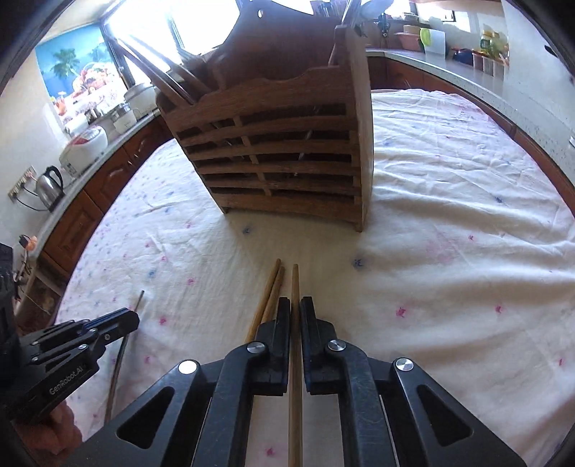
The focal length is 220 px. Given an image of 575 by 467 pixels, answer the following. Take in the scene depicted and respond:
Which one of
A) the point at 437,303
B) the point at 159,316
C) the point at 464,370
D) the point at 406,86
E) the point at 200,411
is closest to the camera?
the point at 200,411

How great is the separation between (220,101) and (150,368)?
0.199 metres

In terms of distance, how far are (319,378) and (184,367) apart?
0.045 metres

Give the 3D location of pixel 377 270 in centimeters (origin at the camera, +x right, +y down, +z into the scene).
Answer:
(5.6, 1.6, 13.9)

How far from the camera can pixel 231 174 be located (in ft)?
0.563

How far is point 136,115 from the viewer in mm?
1137

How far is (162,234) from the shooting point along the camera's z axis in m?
0.223

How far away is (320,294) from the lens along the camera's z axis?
0.139 m

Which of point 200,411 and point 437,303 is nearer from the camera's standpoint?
point 200,411

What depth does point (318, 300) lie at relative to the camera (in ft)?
0.450

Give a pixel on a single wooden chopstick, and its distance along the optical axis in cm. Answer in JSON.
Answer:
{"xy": [295, 283], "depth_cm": 14.0}

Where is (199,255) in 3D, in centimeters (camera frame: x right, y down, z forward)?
(-8.3, 0.8, 18.7)

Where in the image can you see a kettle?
(50, 187)

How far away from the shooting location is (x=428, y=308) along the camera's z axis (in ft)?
0.373

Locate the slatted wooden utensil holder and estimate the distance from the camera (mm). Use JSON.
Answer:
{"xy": [276, 154], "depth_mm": 137}

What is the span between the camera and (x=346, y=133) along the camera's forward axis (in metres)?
0.106

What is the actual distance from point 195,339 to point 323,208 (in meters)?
0.134

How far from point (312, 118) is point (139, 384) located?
224 mm

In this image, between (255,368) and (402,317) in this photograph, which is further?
(402,317)

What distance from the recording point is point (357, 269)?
143mm
